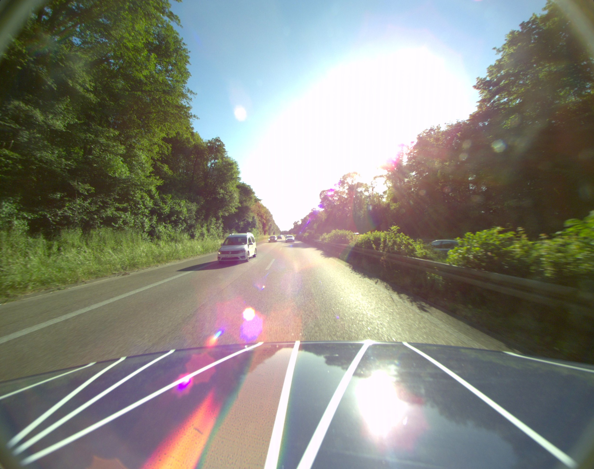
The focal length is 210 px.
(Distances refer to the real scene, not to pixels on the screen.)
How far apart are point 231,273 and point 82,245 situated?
865cm

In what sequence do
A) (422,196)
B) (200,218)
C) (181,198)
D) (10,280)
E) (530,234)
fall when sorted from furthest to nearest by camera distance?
1. (422,196)
2. (200,218)
3. (181,198)
4. (530,234)
5. (10,280)

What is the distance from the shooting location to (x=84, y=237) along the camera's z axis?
12.3 metres

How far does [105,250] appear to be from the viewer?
1189cm

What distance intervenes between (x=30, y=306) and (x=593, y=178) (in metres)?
26.6

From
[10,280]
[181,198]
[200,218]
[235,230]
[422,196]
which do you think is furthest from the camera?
[235,230]

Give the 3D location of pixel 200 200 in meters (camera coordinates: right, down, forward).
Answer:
(-12.63, -4.64, 26.87)

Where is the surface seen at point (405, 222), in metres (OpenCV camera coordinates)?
(19.17, -2.49, 37.30)

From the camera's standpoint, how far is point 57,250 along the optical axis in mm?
10329

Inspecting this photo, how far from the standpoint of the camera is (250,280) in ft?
26.0

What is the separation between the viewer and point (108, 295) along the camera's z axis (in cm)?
652

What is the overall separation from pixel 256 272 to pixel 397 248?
5.87 m

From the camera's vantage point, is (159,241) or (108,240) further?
(159,241)

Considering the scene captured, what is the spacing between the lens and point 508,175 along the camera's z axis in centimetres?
1629

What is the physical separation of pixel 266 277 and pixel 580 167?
22.1m

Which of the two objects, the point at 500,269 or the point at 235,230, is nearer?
the point at 500,269

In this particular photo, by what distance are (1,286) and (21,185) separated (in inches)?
317

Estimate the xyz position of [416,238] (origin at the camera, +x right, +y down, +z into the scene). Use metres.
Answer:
(20.13, 0.20, 35.40)

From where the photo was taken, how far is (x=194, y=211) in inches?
958

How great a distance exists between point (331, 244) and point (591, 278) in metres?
15.0

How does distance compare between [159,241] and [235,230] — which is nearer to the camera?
[159,241]

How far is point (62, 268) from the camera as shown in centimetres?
789

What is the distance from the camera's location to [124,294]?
663 centimetres
